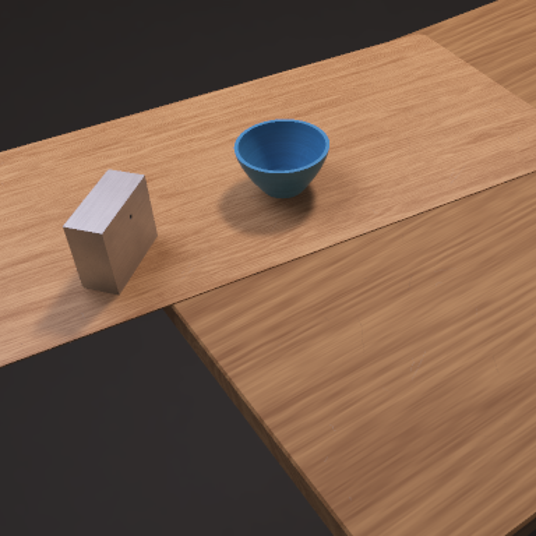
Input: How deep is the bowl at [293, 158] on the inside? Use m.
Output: 0.04 m
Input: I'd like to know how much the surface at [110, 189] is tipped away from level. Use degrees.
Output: 0°
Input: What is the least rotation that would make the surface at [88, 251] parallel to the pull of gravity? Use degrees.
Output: 0°
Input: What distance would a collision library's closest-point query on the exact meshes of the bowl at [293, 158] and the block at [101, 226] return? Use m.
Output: 0.09 m
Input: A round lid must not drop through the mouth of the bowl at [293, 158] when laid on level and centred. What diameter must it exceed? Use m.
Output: 0.08 m
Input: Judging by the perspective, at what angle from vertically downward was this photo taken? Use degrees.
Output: 46°
